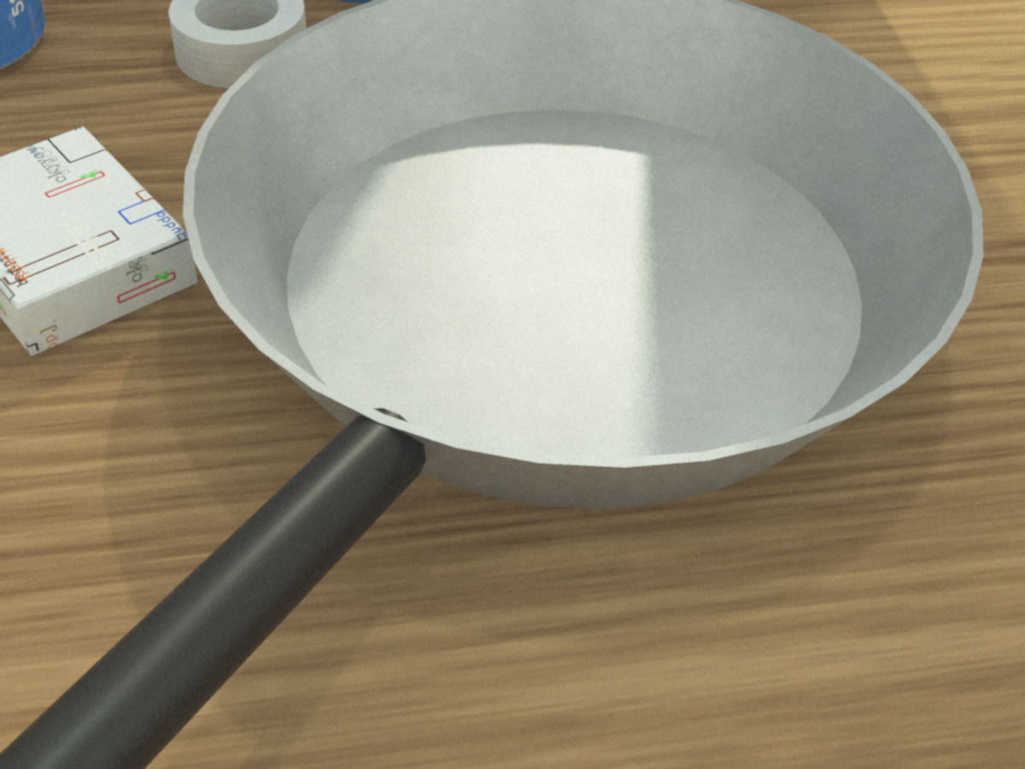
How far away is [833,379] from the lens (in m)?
0.42

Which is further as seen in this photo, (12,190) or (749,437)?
(12,190)

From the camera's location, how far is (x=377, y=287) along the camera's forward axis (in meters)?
0.45

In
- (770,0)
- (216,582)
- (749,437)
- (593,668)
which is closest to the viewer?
(216,582)

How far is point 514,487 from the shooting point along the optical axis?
0.37m

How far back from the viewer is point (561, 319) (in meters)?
0.44

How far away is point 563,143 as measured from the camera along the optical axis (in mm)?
503

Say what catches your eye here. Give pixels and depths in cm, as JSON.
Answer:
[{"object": "pan", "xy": [536, 284], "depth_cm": 44.8}]

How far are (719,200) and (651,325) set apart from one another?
7.1 cm

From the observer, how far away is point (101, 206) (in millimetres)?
442

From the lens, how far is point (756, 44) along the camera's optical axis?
0.49 metres

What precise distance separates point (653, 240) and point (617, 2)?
10.1 cm

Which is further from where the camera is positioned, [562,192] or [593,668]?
[562,192]

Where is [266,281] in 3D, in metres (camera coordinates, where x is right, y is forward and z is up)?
(-0.076, 0.430, 0.032)

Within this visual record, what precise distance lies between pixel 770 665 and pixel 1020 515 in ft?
0.30

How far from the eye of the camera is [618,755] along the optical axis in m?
0.34

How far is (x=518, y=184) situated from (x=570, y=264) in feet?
0.15

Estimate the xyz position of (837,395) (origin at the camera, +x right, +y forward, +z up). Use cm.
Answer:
(9.7, 41.3, -0.3)
